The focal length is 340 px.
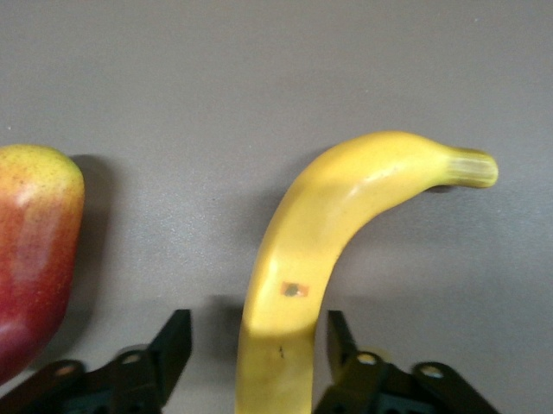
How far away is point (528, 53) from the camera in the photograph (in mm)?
179

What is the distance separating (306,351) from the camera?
0.143 meters

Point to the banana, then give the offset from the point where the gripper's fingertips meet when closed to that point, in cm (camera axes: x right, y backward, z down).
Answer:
(328, 223), offset (3.1, 2.2, -5.7)

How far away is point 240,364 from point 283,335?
24mm

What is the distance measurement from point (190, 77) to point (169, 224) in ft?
0.272

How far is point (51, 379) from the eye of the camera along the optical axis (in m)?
0.099

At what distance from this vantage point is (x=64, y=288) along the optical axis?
0.160 meters

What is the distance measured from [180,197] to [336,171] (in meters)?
0.089

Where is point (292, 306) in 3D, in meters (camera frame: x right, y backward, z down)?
(0.006, -0.142, 0.041)

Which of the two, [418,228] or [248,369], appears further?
[418,228]

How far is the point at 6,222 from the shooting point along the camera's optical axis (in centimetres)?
13.9

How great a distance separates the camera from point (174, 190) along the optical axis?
18.4 cm

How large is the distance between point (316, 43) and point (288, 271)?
0.127 m

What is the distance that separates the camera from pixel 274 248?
0.143 metres

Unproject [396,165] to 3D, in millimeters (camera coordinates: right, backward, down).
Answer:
(51, -147, -20)

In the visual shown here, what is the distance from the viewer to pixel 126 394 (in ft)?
0.286

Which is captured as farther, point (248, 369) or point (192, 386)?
point (192, 386)
